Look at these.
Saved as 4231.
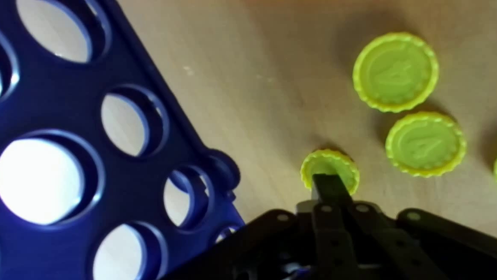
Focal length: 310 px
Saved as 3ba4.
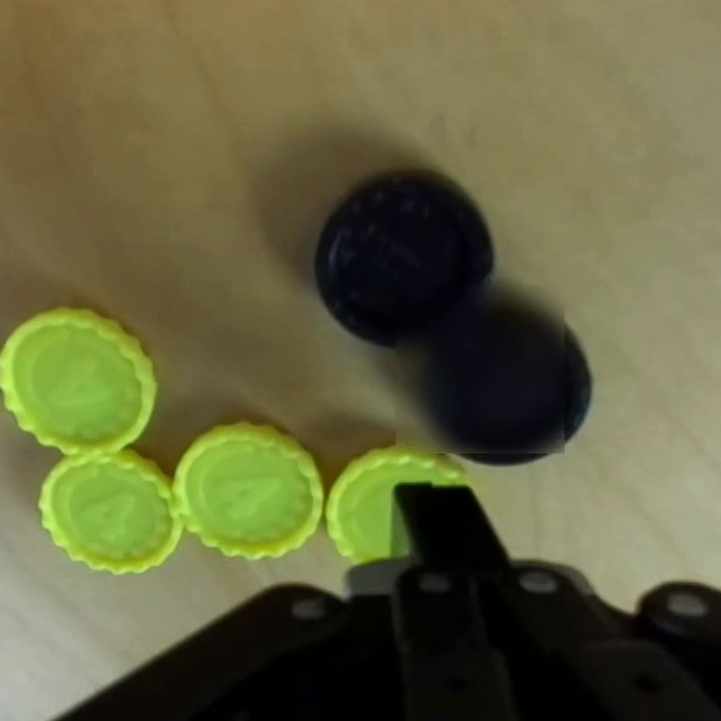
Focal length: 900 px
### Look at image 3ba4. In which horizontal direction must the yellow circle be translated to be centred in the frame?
right

